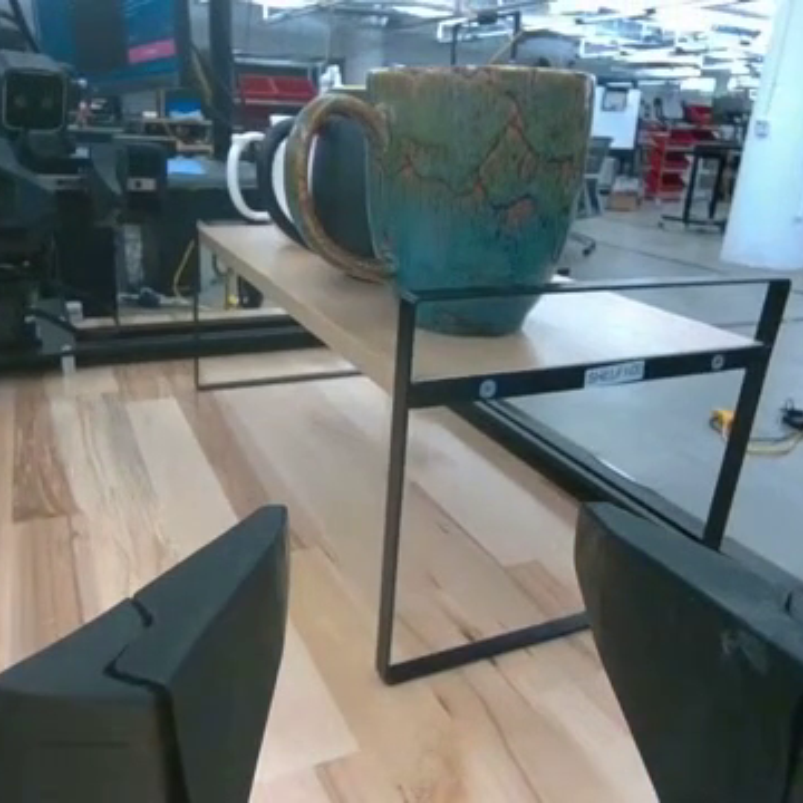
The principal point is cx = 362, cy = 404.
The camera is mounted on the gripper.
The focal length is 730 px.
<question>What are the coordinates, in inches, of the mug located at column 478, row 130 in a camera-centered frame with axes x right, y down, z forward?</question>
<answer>(1.8, -4.3, 11.4)</answer>
